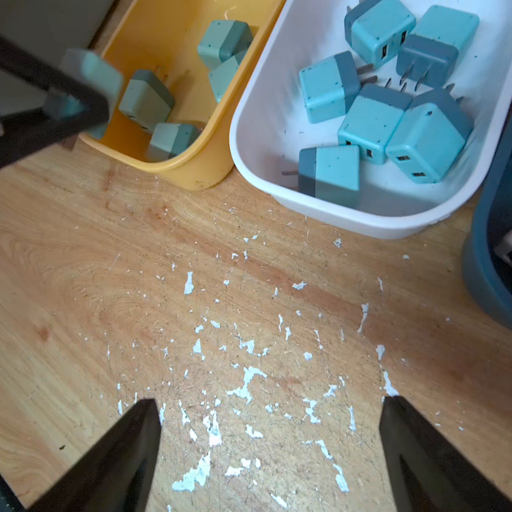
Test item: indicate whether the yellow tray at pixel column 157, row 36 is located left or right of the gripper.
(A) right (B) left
(B) left
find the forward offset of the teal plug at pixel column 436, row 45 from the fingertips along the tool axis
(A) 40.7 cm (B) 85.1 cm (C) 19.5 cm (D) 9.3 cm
(C) 19.5 cm
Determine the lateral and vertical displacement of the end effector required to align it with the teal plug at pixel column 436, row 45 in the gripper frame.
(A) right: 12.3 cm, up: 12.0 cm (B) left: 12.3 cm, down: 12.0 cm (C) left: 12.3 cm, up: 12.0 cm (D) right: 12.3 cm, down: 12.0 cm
(A) right: 12.3 cm, up: 12.0 cm
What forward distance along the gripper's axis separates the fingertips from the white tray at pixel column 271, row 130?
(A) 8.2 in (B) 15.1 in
(A) 8.2 in
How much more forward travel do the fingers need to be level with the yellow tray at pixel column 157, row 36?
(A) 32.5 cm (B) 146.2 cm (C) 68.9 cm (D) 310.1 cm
(A) 32.5 cm
